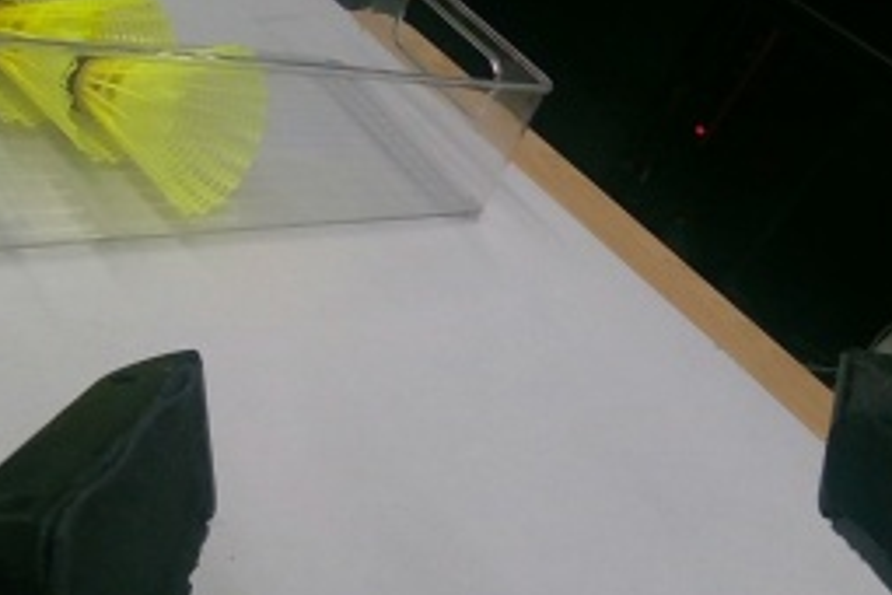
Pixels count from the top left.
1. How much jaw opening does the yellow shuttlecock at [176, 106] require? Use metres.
0.052 meters.
